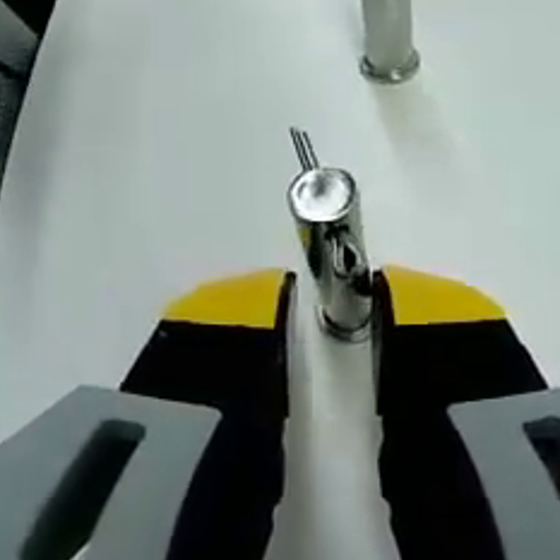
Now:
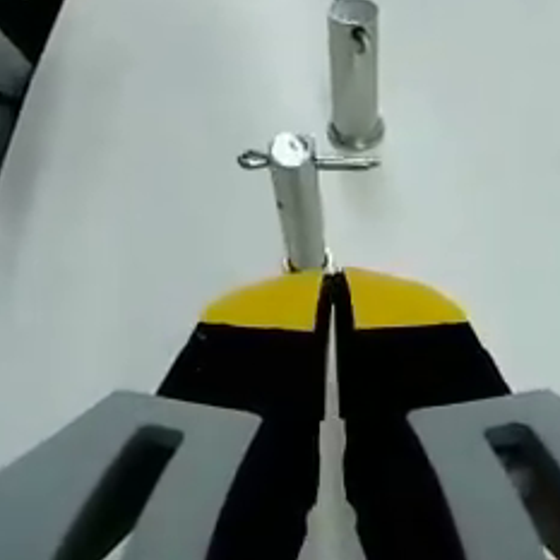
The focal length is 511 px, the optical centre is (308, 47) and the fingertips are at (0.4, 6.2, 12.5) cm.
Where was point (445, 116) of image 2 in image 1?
[481, 44]
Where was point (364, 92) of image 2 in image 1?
[398, 14]
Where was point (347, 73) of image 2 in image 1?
out of view
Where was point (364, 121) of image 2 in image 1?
[398, 51]
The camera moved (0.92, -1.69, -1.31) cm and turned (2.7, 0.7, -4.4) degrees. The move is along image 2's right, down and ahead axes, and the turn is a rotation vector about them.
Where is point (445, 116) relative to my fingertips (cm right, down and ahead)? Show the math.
In image 1: (481, 44)
Lens distortion: small
Corrected for the turn = (481, 44) rotated by (-2.7, -0.7, 4.4) degrees = (473, 81)
Shift in y = 81 - 116 = -35 px
Pixels from centre = 81 - 47 = 34 px
Depth = (focal length × move down - pixels from centre × move ahead) / shift = (511 × (-1.69) - 34 × (-1.31)) / (-35) = (-863.59 - (-44.54)) / (-35) = -819.05 / (-35) = 23.4 cm
Right of the camera ≈ 6.5 cm
Down from the camera ≈ 3.2 cm
Offset = (right, down, depth) - fingertips = (6.5, 3.2, 23.4) - (0.4, 6.2, 12.5) = (6.1, -3.0, 10.9) cm
If I closed now, would that point be between the fingertips? no
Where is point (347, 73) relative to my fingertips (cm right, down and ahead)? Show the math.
In image 1: out of view, so can't triangulate
Estimated depth ≈ 20.0 cm
Right of the camera = (x - centre x) × depth / focal length = (347 - 308) × 20.0 / 511 = 1.5 cm
Down from the camera = (y - centre y) × depth / focal length = (73 - 47) × 20.0 / 511 = 1.0 cm
Offset = (right, down, depth) - fingertips = (1.5, 1.0, 20.0) - (0.4, 6.2, 12.5) = (1.1, -5.2, 7.5) cm
If I closed now, would that point be between the fingertips? no
